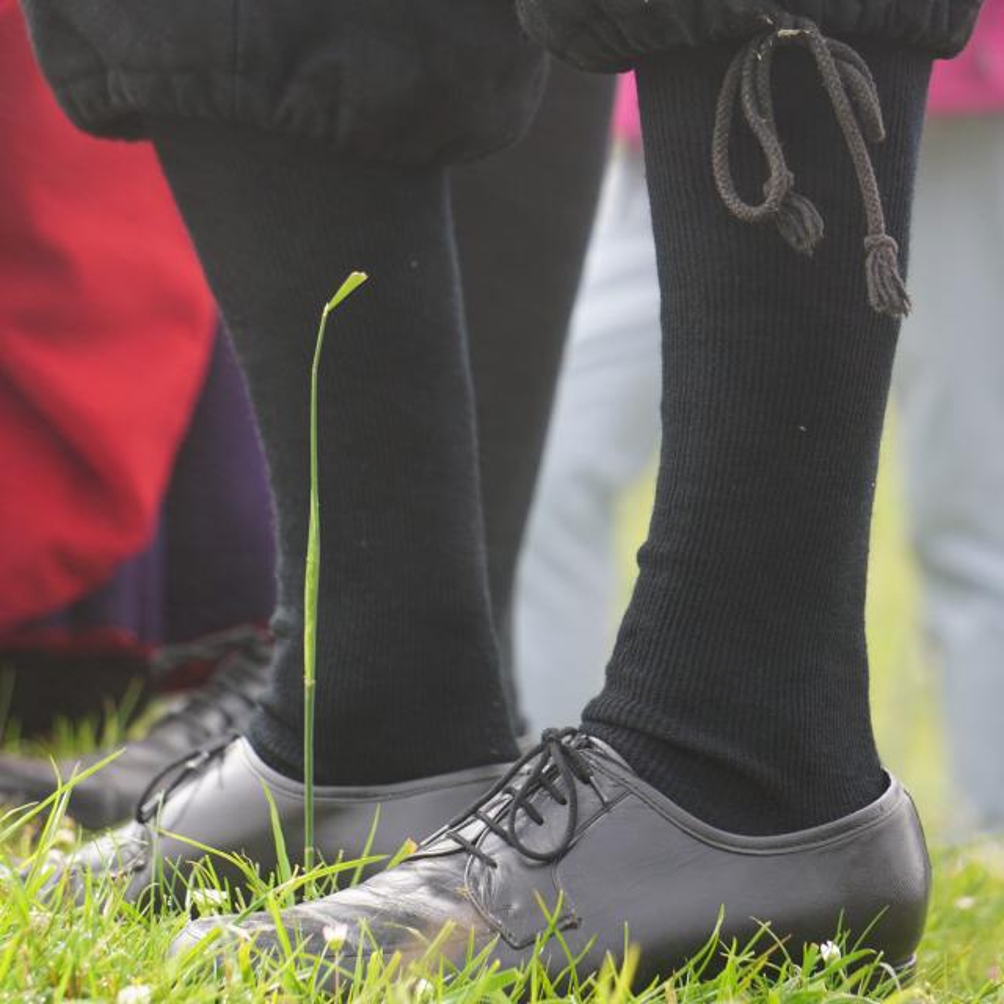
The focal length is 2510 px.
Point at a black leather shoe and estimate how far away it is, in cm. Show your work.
Position in the image: (614, 880)
Edge pixels: (174, 943), (927, 862)
Apparent size = sqrt((927 - 174)^2 + (943 - 862)^2) = 757 px
Real size: about 28.1 cm
Depth = focal length * real size / apparent size = 2510 * 28.1 / 757 = 93.2 cm
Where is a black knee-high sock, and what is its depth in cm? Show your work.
Position in the image: (761, 465)
Edge pixels: (742, 829), (780, 57)
Apparent size = sqrt((780 - 742)^2 + (829 - 57)^2) = 773 px
Real size: about 28.9 cm
Depth = focal length * real size / apparent size = 2510 * 28.9 / 773 = 93.8 cm
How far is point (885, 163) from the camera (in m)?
0.929
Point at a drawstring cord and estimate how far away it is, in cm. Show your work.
Position in the image: (782, 181)
Edge pixels: (760, 36), (879, 312)
Apparent size = sqrt((879 - 760)^2 + (312 - 36)^2) = 301 px
Real size: about 10.8 cm
Depth = focal length * real size / apparent size = 2510 * 10.8 / 301 = 90.1 cm
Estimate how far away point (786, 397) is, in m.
0.926
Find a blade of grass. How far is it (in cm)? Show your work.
Position in the image: (312, 592)
Edge pixels: (308, 869), (355, 272)
Apparent size = sqrt((355 - 308)^2 + (869 - 272)^2) = 599 px
Real size: about 20.7 cm
Depth = focal length * real size / apparent size = 2510 * 20.7 / 599 = 86.7 cm
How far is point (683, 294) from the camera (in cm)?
93.9
